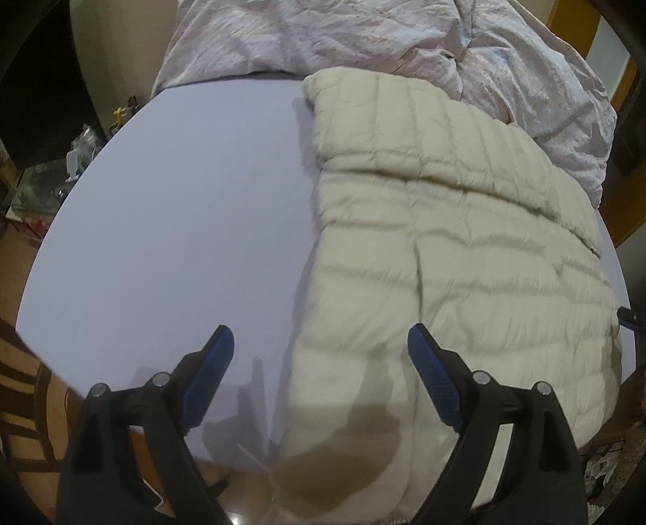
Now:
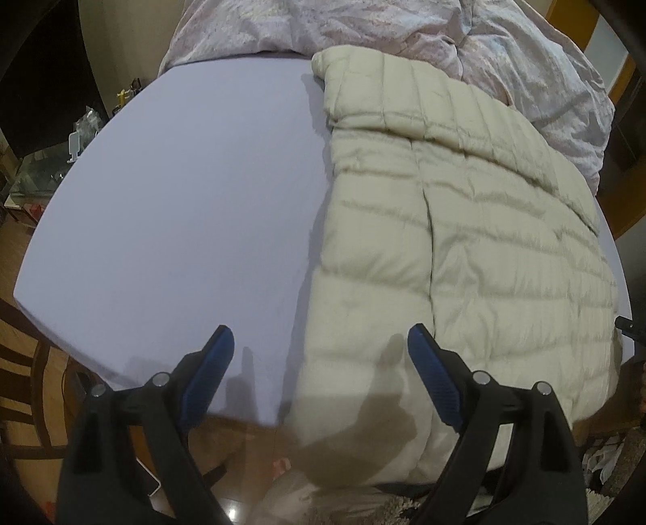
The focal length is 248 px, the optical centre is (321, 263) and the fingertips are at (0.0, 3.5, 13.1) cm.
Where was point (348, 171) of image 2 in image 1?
[335, 223]
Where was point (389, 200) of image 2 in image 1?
[376, 258]
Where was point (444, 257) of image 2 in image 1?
[432, 320]
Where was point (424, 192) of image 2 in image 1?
[415, 244]
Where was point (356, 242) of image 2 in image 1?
[339, 314]
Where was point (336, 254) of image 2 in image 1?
[317, 329]
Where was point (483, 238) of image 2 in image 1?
[476, 292]
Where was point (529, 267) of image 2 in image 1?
[524, 316]
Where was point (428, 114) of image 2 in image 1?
[425, 147]
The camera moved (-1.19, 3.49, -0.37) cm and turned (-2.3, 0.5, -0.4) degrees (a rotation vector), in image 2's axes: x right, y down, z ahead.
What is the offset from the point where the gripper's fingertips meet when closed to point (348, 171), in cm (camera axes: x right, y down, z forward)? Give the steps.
Same point in image 1: (335, 223)
Lens distortion: too large to triangulate
Depth ≈ 18.2 cm
Right of the camera ≈ 2.1 cm
Down from the camera ≈ -7.1 cm
Offset = (right, down, depth) − fingertips = (2.1, -7.1, 18.2) − (0.0, 3.5, 13.1) = (2.1, -10.6, 5.1) cm
Between the fingers? no
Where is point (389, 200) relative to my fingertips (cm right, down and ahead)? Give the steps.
Same point in image 1: (376, 258)
Lens distortion: too large to triangulate
Depth ≈ 16.2 cm
Right of the camera ≈ 4.6 cm
Down from the camera ≈ -4.3 cm
Offset = (right, down, depth) − fingertips = (4.6, -4.3, 16.2) − (0.0, 3.5, 13.1) = (4.6, -7.8, 3.1) cm
Between the fingers? no
